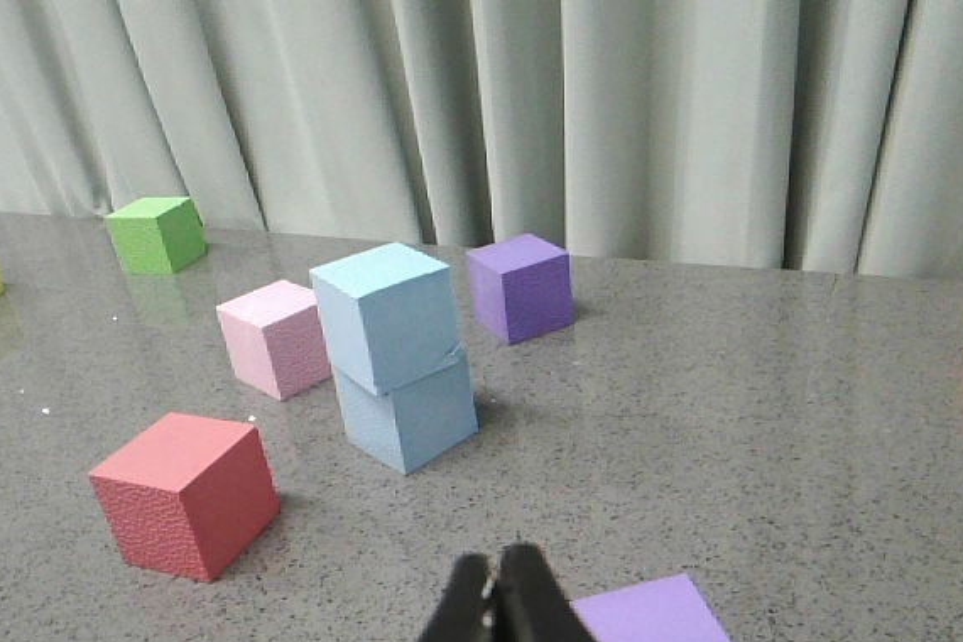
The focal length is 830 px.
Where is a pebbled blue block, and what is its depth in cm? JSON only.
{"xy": [404, 426], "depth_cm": 48.7}
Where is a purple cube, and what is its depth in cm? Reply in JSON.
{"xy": [521, 274], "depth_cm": 61.5}
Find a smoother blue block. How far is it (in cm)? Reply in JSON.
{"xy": [386, 303], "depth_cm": 45.0}
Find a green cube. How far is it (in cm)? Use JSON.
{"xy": [156, 232], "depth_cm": 82.3}
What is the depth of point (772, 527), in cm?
42.9
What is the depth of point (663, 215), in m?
0.77
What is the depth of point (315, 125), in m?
0.84
